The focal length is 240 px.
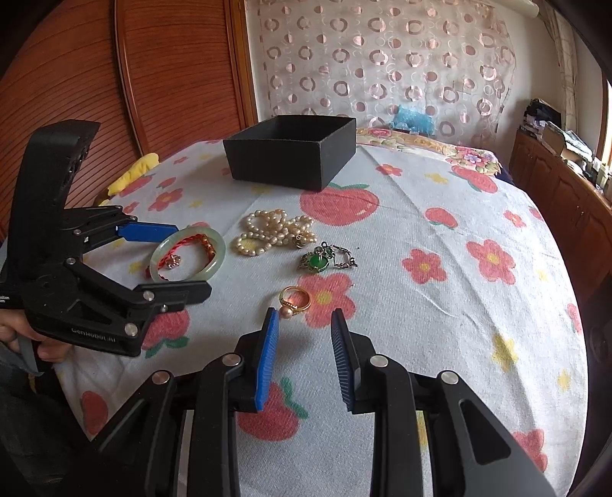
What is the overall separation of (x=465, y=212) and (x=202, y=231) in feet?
0.879

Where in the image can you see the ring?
(295, 300)

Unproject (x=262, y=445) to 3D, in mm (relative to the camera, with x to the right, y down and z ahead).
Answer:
(-21, 94, 89)

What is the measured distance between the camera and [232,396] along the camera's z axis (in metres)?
0.064

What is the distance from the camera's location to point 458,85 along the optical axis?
1205mm

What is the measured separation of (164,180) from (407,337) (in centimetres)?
40.5

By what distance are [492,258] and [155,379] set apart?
0.795 feet

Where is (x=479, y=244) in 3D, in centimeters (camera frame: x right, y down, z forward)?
(16.0, -1.2, 17.3)

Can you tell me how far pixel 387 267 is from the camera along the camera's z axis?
16.5 centimetres

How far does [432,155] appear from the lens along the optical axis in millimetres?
1006

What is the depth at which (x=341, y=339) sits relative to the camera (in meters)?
0.097

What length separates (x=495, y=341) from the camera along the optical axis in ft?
0.362

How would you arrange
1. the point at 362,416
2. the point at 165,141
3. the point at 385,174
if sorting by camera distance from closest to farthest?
the point at 362,416, the point at 385,174, the point at 165,141

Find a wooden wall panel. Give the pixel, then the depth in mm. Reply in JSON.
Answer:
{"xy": [172, 77], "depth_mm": 695}

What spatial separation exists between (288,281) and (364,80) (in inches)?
83.61

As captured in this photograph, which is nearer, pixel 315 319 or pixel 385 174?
pixel 315 319

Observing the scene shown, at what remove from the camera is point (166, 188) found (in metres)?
0.305

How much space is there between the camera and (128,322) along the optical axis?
0.090m

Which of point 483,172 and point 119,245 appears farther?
point 483,172
